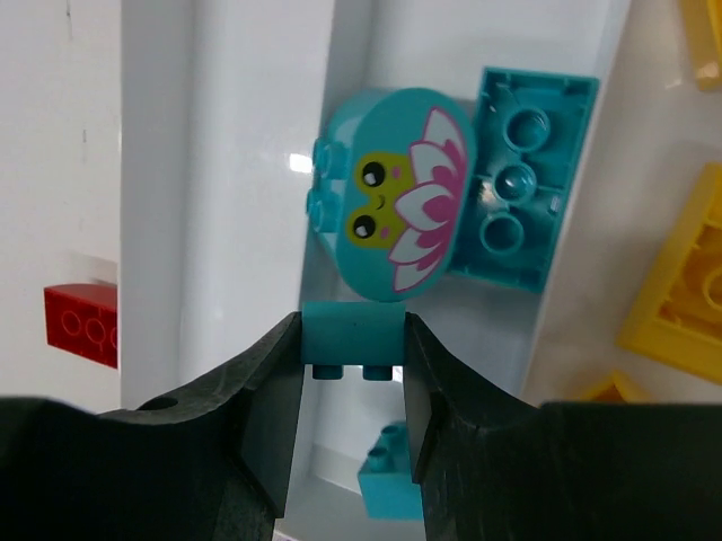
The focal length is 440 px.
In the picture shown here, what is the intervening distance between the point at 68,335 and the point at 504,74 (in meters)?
0.227

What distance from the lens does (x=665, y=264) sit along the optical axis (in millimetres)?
134

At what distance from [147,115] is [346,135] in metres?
0.097

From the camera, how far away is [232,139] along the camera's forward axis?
7.34 inches

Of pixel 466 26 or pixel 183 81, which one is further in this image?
pixel 183 81

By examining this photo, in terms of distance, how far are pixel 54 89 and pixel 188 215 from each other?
0.099 meters

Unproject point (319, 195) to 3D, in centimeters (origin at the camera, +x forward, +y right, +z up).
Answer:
(13.6, -1.6, 2.2)

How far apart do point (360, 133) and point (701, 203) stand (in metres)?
0.099

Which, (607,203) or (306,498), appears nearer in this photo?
(607,203)

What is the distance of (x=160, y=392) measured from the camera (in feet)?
0.694

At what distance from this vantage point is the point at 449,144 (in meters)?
0.125

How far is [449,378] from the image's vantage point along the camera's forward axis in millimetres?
90

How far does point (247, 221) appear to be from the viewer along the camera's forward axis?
0.192m

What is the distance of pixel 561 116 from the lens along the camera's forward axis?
12.9 centimetres

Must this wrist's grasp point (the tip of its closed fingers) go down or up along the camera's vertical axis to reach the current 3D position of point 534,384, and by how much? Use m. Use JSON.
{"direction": "down", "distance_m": 0.025}

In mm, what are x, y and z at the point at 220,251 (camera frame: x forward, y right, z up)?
(200, -68, 7)

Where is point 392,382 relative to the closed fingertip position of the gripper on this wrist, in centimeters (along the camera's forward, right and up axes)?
(3.6, 1.5, -2.9)

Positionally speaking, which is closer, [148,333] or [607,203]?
[607,203]

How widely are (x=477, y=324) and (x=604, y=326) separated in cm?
4.3

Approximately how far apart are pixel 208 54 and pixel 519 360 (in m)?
0.174

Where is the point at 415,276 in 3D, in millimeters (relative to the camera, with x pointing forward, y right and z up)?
(136, 14, -3)

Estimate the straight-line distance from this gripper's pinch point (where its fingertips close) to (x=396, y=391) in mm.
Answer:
52

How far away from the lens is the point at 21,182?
23.6cm

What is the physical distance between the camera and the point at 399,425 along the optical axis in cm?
18.3

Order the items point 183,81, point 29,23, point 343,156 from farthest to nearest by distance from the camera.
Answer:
1. point 29,23
2. point 183,81
3. point 343,156

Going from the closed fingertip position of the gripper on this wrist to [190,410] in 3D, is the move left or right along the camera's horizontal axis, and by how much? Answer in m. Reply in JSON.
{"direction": "left", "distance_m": 0.023}

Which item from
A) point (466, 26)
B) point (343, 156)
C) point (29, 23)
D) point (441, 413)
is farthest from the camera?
point (29, 23)
